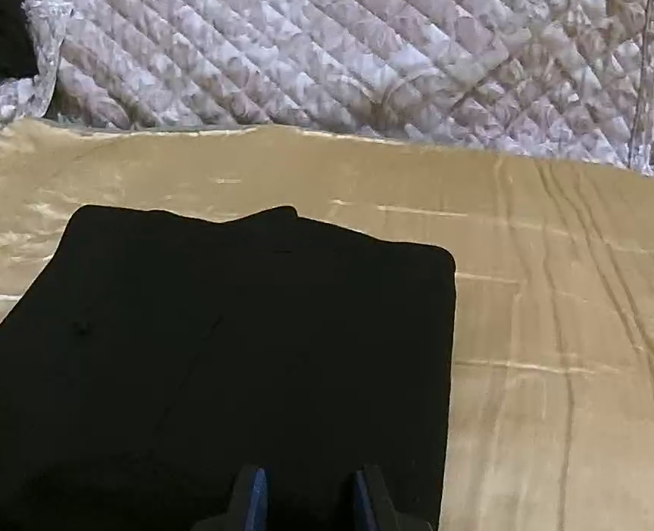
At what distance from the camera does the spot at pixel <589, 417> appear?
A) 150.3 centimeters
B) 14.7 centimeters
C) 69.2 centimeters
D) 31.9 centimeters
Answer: B
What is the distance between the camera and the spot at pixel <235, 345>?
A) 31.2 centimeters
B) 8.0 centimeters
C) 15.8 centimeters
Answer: C
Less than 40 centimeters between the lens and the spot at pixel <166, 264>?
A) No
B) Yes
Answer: B
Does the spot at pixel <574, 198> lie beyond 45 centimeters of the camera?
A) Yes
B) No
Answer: B
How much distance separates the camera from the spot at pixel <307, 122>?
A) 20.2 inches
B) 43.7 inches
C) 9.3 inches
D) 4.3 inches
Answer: A
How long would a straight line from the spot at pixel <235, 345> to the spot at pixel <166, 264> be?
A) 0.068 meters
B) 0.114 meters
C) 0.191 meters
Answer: A
